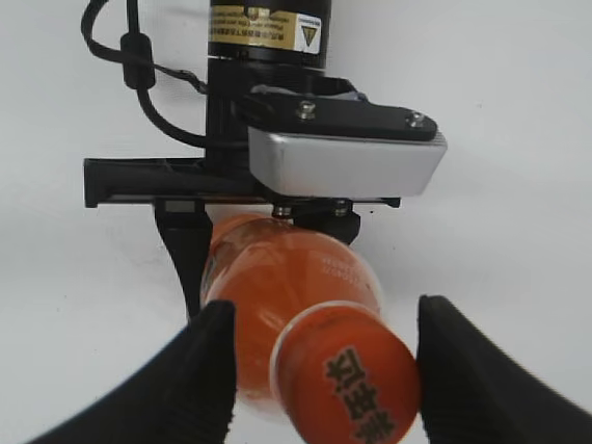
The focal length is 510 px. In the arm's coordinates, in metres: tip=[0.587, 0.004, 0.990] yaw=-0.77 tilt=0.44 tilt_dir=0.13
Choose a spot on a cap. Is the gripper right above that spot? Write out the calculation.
Cap: pixel (355, 393)
Going straight down, the gripper lands at: (330, 340)
Gap right in the picture ≈ 0.000 m
Gap up in the picture ≈ -0.007 m
Picture right, in the arm's axes = (cos(yaw), sin(yaw)) = (cos(-0.77), sin(-0.77)) = (0.718, -0.696)
Picture up, in the arm's axes = (-sin(yaw), cos(yaw)) = (0.696, 0.718)
Move = gap right × picture right + gap up × picture up = 0.000 × (0.718, -0.696) + (-0.007) × (0.696, 0.718) = (-0.005, -0.005) m
New position = tip + move = (0.587, 0.004) + (-0.005, -0.005) = (0.582, -0.001) m
Length of the move = √((-0.005)² + (-0.005)²) = 0.007 m
Lined up (within 0.02 m)? 0.007 < 0.02, so yes
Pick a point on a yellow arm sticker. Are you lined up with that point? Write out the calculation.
Yellow arm sticker: pixel (267, 23)
Going straight down, the gripper lands at: (330, 340)
Gap right in the picture ≈ 0.005 m (measured in the arm's xy plane; from this camera angle, the point appears left of the landing spot)
Gap up in the picture ≈ 0.104 m
Picture right, in the arm's axes = (cos(yaw), sin(yaw)) = (cos(-0.77), sin(-0.77)) = (0.718, -0.696)
Picture up, in the arm's axes = (-sin(yaw), cos(yaw)) = (0.696, 0.718)
Move = gap right × picture right + gap up × picture up = 0.005 × (0.718, -0.696) + 0.104 × (0.696, 0.718) = (0.076, 0.071) m
New position = tip + move = (0.587, 0.004) + (0.076, 0.071) = (0.663, 0.075) m
Length of the move = √(0.076² + 0.071²) = 0.104 m
Lined up (within 0.02 m)? 0.104 ≥ 0.02, so no
